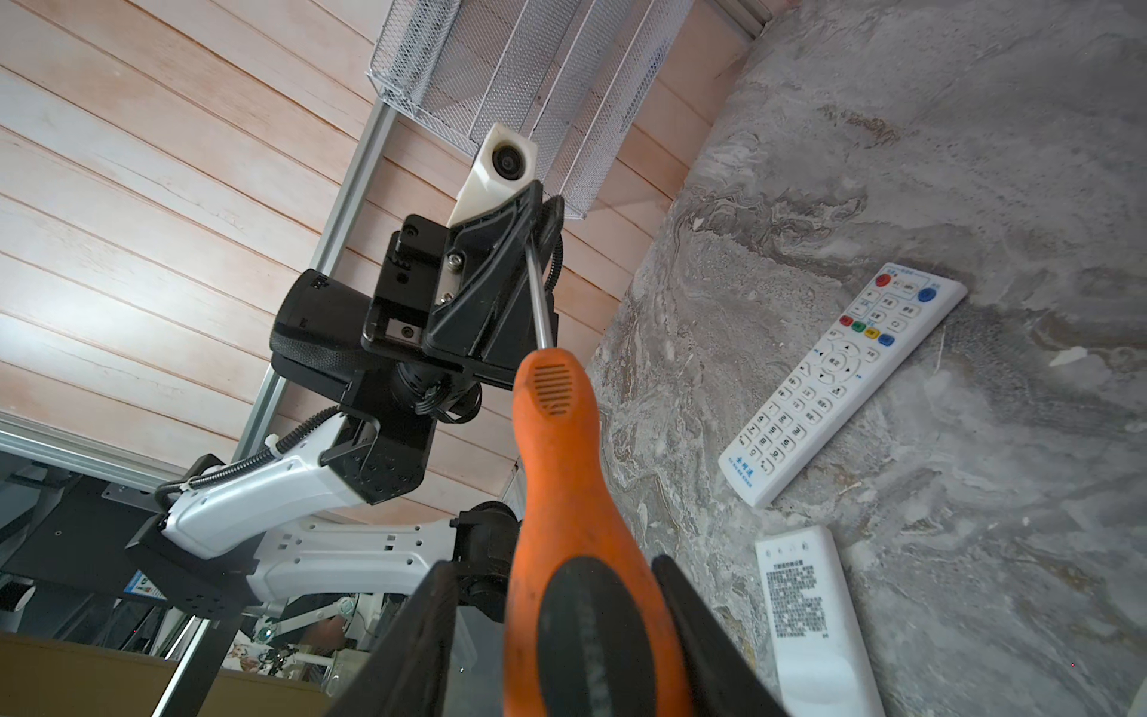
**Question:** If the robot kept only the left half of the image, would the white remote located at (905,300) still be visible?
**Answer:** No

**Question:** Going straight to the white remote located at (905,300) from the orange-handled screwdriver located at (595,658), does the wrist move toward the image's right or left side?
**Answer:** Right

**Question:** Trimming the image upward from its lower edge, which of the orange-handled screwdriver located at (595,658) or the white remote located at (905,300) is the last to be trimmed off?
**Answer:** The white remote

